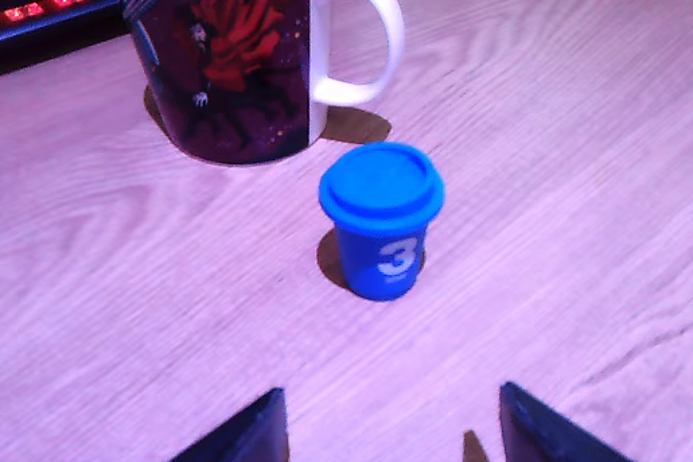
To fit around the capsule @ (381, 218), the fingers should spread 3.3 cm.
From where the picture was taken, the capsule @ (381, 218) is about 16.8 cm away.
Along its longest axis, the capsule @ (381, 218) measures 4.7 cm.
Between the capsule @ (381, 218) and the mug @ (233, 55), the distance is 8.9 cm.
